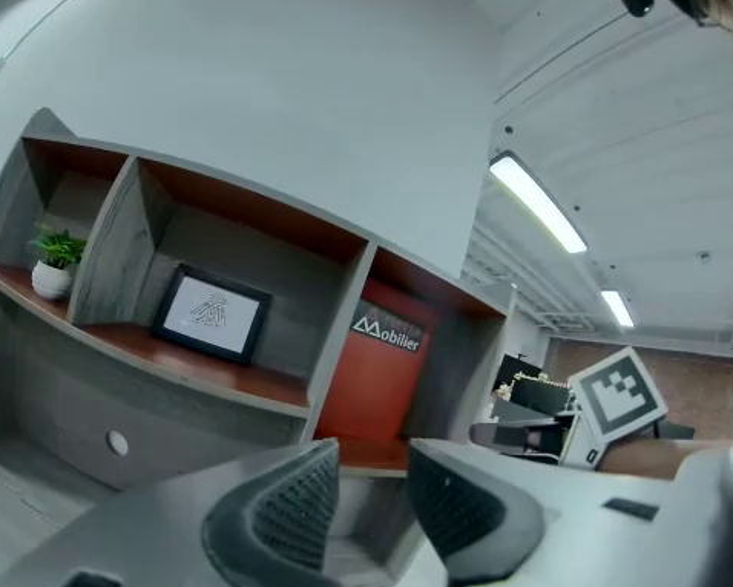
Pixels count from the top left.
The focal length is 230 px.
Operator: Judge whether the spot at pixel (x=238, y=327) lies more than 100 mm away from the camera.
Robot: yes
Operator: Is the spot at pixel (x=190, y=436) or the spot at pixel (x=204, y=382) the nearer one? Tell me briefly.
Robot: The spot at pixel (x=204, y=382) is nearer the lens.
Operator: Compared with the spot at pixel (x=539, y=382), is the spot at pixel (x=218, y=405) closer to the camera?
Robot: yes
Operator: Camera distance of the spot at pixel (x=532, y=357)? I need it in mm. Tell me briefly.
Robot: 4204 mm from the camera.
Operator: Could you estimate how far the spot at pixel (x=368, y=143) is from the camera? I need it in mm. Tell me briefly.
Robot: Its depth is about 439 mm.
